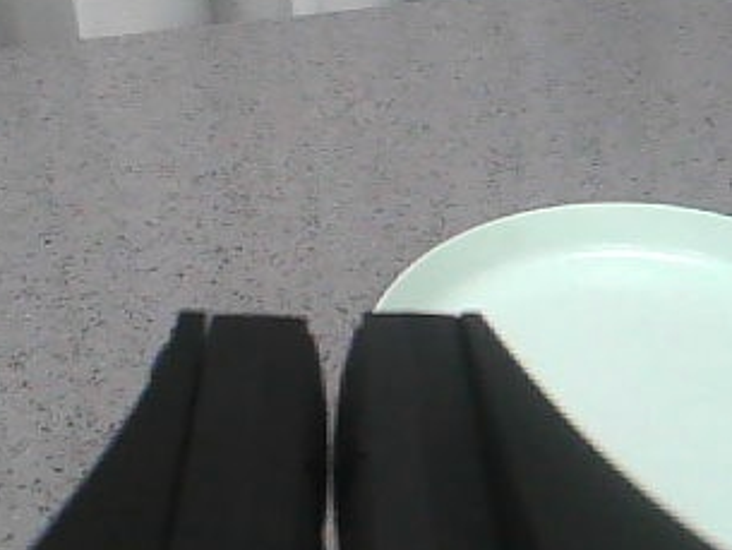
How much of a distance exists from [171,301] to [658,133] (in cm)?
24.2

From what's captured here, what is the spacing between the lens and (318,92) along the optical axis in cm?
61.7

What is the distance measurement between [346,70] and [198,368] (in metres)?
0.545

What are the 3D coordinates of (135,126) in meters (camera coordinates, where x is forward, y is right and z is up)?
(0.602, -0.119, 0.077)

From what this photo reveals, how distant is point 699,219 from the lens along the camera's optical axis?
1.509 ft

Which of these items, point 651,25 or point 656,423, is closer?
point 656,423

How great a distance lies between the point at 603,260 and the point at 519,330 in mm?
52

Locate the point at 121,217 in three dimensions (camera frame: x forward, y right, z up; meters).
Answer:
(0.532, -0.111, 0.026)

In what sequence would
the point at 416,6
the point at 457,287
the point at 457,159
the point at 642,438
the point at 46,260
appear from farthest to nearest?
the point at 416,6 > the point at 457,159 > the point at 46,260 > the point at 457,287 > the point at 642,438

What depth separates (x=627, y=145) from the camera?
548 millimetres

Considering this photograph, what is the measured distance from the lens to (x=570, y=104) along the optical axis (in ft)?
1.919

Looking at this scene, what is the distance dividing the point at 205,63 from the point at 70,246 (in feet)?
0.603

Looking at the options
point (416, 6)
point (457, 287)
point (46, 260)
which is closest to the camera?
point (457, 287)

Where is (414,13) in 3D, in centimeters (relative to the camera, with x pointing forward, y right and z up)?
(69.6, 2.9, 15.7)

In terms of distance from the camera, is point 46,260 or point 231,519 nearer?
point 231,519

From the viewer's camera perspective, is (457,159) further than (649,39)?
No

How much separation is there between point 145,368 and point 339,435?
0.347m

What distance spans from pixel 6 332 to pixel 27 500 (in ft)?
0.309

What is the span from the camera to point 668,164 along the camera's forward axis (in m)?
0.531

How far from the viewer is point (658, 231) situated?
46.5 cm

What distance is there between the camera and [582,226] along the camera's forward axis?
18.51 inches

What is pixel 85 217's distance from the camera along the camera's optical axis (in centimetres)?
53.4

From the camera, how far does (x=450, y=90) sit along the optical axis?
0.607m
